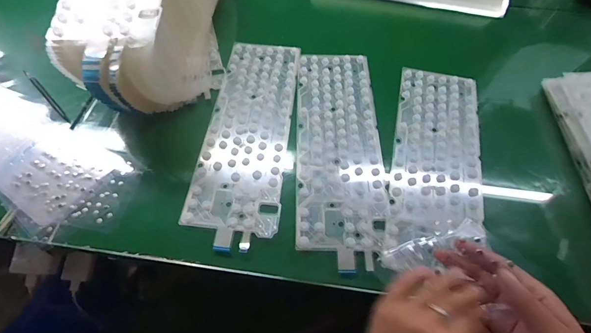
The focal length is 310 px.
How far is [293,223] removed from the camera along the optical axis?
38.4cm

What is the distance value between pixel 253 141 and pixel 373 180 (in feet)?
0.584

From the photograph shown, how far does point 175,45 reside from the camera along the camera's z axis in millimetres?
447

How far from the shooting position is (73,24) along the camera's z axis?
1.143 ft

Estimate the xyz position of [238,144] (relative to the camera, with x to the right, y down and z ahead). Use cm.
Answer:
(-8.3, -3.1, 44.5)

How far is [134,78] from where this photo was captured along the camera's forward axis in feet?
1.279

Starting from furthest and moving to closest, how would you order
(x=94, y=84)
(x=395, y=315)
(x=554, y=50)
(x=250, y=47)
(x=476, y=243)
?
1. (x=554, y=50)
2. (x=250, y=47)
3. (x=94, y=84)
4. (x=476, y=243)
5. (x=395, y=315)

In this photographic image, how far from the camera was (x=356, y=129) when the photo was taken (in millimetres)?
461

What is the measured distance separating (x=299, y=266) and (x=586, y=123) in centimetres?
42.3

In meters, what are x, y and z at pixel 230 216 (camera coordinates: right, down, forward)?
(-0.082, 0.063, 0.387)

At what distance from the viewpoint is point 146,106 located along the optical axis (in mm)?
435

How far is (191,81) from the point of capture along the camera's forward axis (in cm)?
47.6

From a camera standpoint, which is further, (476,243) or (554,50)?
(554,50)

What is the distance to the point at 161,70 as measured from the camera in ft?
1.379

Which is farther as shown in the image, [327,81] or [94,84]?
[327,81]

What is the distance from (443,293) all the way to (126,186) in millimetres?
389

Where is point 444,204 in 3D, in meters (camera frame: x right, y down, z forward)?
(0.188, 0.049, 0.391)

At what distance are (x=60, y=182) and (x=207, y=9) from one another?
36.0 cm

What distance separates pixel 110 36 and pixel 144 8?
5.3 centimetres

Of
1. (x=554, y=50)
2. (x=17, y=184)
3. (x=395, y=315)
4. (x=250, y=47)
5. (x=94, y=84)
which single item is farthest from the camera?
(x=554, y=50)

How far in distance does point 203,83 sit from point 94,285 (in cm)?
60.6

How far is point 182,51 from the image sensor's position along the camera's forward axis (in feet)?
1.528

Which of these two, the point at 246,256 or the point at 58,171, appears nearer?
the point at 246,256
